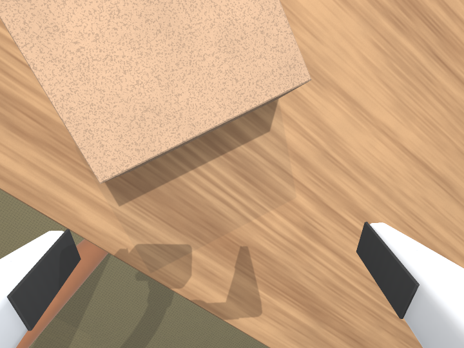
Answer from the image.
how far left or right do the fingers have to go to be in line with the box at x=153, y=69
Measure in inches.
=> Left 1.5 in.
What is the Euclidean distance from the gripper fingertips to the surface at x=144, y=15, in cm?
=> 12.9 cm.
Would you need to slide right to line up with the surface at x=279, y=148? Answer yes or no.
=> Yes.
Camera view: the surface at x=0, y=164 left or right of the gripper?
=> Left.
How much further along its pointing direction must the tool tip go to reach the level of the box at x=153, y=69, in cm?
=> 8.7 cm.
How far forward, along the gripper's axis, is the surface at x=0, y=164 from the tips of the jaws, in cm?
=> 11.8 cm.
